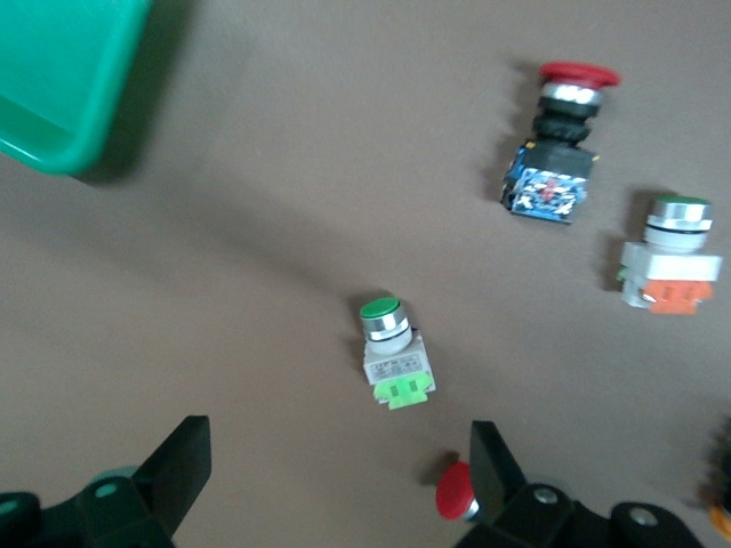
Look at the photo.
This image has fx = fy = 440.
From the end effector fingertips to the round green cap at 379,307 it is 11.1 cm.
From the end effector fingertips to the shallow green plastic tray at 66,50 it is 25.2 cm.
